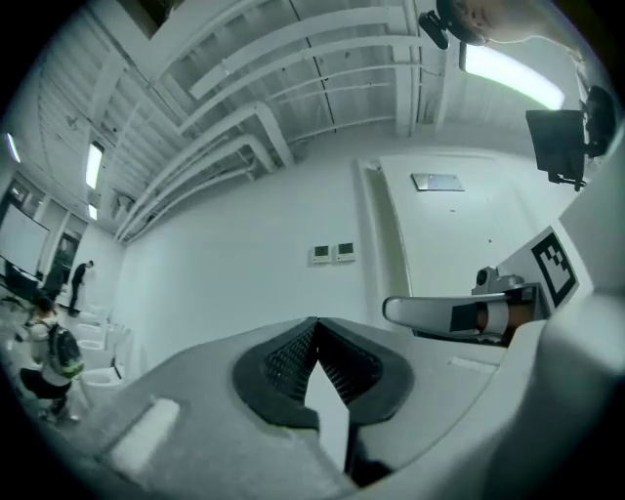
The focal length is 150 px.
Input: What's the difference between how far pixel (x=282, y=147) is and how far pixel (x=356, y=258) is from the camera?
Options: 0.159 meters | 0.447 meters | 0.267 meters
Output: 0.267 meters
